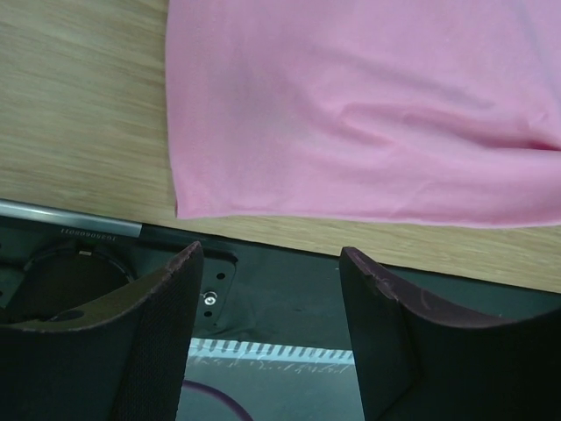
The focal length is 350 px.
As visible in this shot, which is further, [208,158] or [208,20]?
[208,158]

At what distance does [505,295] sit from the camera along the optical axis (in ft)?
1.142

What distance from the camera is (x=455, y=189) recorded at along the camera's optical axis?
26.5cm

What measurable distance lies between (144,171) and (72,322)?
155mm

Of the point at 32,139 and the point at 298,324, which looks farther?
the point at 298,324

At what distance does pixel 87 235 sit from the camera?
0.735 ft

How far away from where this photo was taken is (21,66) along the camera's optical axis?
0.171 meters

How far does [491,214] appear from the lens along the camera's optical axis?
0.939 ft

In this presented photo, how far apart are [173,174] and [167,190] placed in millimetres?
12

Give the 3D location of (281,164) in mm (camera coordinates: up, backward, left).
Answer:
(31, -227, 0)

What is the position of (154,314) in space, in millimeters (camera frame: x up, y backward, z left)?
(-27, -90, 33)

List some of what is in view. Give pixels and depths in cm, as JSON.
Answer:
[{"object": "pink hem", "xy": [351, 206], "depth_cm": 25.5}]

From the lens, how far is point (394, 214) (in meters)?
0.267

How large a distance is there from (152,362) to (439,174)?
23.5cm

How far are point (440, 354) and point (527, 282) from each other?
0.364 meters

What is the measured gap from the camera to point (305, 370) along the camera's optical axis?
1.148 ft

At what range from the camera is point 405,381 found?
78 mm

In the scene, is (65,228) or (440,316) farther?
(65,228)
